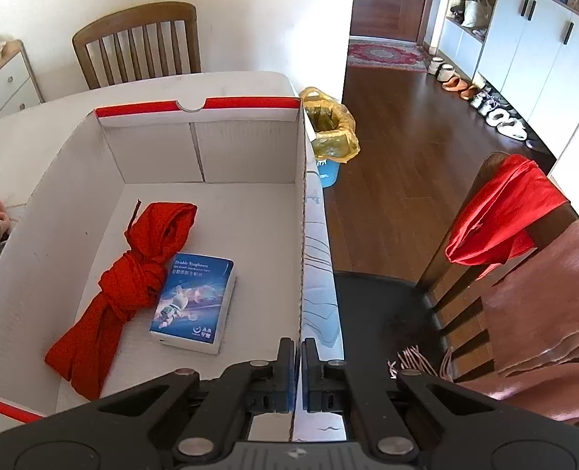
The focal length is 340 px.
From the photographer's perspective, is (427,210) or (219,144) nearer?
(219,144)

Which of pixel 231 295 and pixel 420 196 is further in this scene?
pixel 420 196

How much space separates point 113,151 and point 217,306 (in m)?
0.21

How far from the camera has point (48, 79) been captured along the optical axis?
0.96 meters

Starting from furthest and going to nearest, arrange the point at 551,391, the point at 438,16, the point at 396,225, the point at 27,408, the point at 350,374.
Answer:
the point at 438,16, the point at 396,225, the point at 551,391, the point at 27,408, the point at 350,374

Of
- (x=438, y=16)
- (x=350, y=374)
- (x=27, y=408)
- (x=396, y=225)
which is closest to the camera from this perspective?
(x=350, y=374)

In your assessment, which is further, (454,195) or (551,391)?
(454,195)

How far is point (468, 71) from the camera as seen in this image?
2.05 metres

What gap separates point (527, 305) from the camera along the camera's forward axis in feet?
1.00

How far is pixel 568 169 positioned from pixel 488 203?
1529mm

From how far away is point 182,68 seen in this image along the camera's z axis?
104.6 centimetres

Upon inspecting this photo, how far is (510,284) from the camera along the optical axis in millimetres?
344

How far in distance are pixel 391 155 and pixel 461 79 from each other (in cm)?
114.6

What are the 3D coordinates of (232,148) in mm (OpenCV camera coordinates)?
(-54, -83, 313)

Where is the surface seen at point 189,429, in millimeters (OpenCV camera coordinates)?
(-21, 39, 58)

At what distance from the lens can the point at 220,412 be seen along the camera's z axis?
65 millimetres

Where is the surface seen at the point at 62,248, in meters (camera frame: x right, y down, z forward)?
(-0.193, 0.005, 0.240)

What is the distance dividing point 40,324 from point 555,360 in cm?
46.9

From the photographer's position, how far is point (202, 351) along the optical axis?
0.787 feet

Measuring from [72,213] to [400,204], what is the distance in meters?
1.24

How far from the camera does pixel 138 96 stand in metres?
0.49

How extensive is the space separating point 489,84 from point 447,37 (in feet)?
2.17

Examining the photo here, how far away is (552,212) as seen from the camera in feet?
0.97
